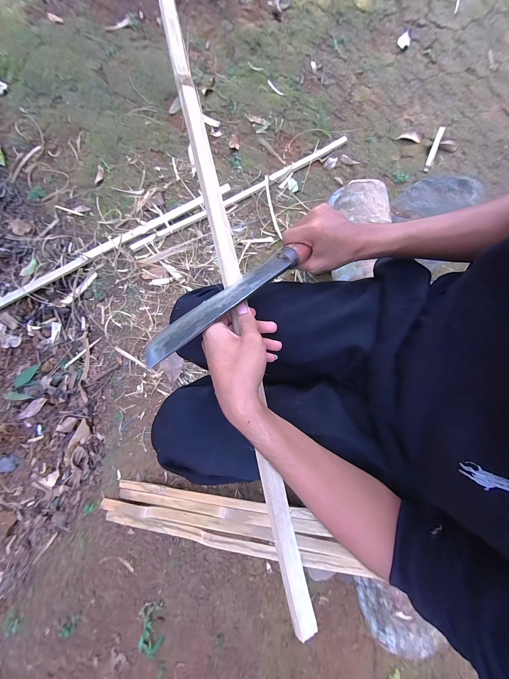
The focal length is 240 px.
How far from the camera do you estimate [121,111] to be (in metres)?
0.875

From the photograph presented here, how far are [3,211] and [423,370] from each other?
4.605 feet

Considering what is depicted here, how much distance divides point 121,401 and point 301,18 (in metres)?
1.698

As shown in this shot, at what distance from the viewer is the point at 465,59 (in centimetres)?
94.1

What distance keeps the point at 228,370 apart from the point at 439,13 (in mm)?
1852

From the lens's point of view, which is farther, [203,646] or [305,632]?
[203,646]

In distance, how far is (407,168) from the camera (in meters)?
0.865

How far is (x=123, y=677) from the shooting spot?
647 millimetres

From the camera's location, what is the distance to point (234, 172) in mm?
869

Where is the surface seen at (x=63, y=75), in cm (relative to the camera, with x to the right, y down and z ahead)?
(-71.4, -100.0, 90.2)

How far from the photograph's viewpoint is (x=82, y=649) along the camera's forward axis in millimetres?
668

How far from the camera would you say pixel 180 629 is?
652 millimetres

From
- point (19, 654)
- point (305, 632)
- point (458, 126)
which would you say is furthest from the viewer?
point (458, 126)

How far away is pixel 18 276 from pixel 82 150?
501 mm

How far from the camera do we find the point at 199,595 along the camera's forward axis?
2.233 feet

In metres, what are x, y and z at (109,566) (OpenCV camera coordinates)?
(-0.393, 0.622, 0.688)

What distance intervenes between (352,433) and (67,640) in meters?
0.968

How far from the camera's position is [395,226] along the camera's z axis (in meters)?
0.328

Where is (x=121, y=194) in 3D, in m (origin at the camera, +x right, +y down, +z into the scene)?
(-0.456, -0.509, 0.835)

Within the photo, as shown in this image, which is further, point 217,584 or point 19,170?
point 19,170

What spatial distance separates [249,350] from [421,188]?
805 mm

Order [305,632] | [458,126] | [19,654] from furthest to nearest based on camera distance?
[458,126], [19,654], [305,632]

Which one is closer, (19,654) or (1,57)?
(19,654)
